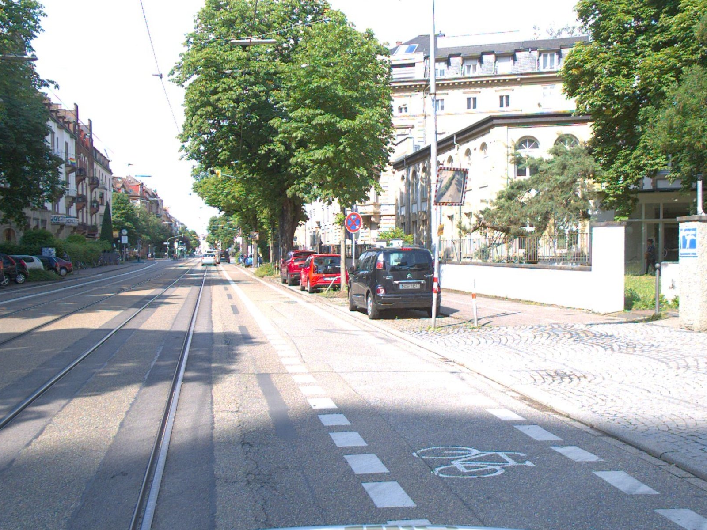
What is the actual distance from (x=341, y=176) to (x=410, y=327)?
10309 mm

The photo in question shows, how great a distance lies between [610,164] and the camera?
3090cm

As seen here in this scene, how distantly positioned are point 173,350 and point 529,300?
11.2 metres

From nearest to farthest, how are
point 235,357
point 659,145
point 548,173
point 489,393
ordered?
point 489,393 < point 235,357 < point 659,145 < point 548,173

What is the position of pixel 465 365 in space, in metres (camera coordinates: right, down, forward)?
(1.68, 1.43, 10.64)

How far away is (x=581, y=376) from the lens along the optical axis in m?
9.61

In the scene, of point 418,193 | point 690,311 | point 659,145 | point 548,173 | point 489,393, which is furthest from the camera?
point 418,193

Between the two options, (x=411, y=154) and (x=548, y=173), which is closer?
(x=548, y=173)

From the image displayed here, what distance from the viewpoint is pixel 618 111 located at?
88.9ft

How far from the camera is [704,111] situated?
24.7 m

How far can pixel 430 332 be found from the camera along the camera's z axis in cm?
1438

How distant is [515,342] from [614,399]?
4516 mm

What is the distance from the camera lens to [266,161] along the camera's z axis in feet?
136

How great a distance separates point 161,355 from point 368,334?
4886mm

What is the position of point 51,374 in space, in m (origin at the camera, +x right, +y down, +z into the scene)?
(-3.88, 1.34, 9.21)

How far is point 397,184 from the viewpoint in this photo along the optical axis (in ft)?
186

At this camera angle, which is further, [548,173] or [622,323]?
[548,173]

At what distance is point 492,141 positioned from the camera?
3760 cm

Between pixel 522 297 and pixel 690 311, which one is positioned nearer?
pixel 690 311

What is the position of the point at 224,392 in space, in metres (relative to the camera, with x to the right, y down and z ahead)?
(-1.46, 1.38, 8.10)

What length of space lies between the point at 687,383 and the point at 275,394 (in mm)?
5085

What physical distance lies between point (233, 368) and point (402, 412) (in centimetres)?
333

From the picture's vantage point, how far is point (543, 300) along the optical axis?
18.7 metres
